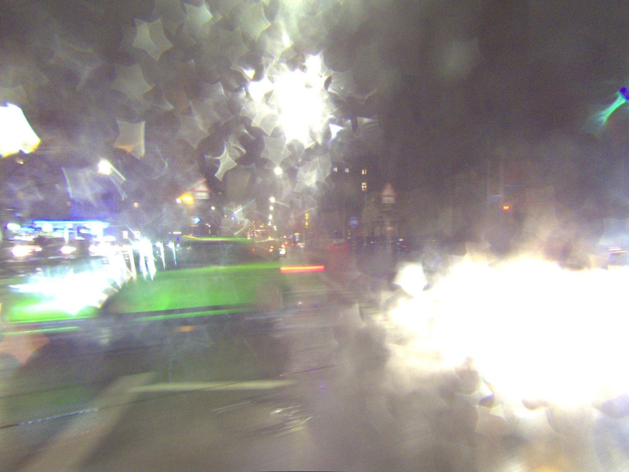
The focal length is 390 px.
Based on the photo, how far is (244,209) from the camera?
6122cm

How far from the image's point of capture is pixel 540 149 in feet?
96.4

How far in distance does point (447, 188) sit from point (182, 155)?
23.2 meters

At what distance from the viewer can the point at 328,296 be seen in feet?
22.0

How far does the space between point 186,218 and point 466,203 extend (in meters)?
24.4

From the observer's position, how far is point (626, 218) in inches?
1515

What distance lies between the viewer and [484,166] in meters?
28.8

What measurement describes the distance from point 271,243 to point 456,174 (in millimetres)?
29224

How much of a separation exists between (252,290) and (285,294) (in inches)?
22.9

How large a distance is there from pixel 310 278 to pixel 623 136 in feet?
145

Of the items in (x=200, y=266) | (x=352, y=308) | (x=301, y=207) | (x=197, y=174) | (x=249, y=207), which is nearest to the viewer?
(x=200, y=266)

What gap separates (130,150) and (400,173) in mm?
14608

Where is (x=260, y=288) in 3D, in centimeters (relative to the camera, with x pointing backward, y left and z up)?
(-606, 86, -80)

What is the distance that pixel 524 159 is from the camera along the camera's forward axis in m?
29.0

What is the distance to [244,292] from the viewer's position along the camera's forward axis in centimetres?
591

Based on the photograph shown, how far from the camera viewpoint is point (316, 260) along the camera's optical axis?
260 inches

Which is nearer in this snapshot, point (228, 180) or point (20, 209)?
point (228, 180)

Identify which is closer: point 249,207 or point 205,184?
point 205,184

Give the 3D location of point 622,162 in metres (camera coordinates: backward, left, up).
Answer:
(-37.93, -29.37, 6.70)

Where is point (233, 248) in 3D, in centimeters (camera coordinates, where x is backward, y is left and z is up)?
(-628, 133, -19)

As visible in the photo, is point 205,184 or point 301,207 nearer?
point 205,184

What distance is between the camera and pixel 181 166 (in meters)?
20.0

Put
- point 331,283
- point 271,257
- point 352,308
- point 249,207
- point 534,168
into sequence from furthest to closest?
1. point 249,207
2. point 534,168
3. point 352,308
4. point 331,283
5. point 271,257
